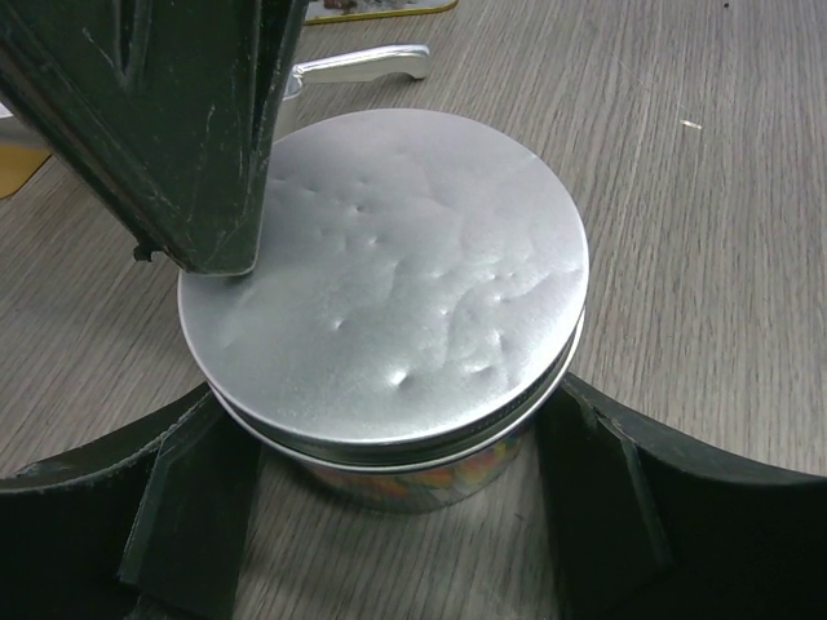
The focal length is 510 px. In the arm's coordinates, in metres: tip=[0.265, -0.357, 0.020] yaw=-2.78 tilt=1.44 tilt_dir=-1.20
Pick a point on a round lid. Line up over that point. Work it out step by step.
Round lid: at (411, 296)
Spot straight below the gripper: (403, 374)
Error right in the image ≈ 0.007 m
Error up in the image ≈ -0.012 m (as if seen from straight overhead; perspective puts the point's pixel above the landing spot)
Image right, in the arm's axes = (cos(yaw), sin(yaw)) = (cos(-2.78), sin(-2.78)) = (-0.935, -0.354)
Image up, in the arm's axes = (-sin(yaw), cos(yaw)) = (0.354, -0.935)
Move = error right × image right + error up × image up = 0.007 × (-0.935, -0.354) + (-0.012) × (0.354, -0.935) = (-0.011, 0.009) m
New position = tip + move = (0.265, -0.357) + (-0.011, 0.009) = (0.254, -0.348) m
Distance to move = √((-0.011)² + 0.009²) = 0.014 m
Lined up before the move (within 0.02 m)? 0.014 < 0.02, so yes
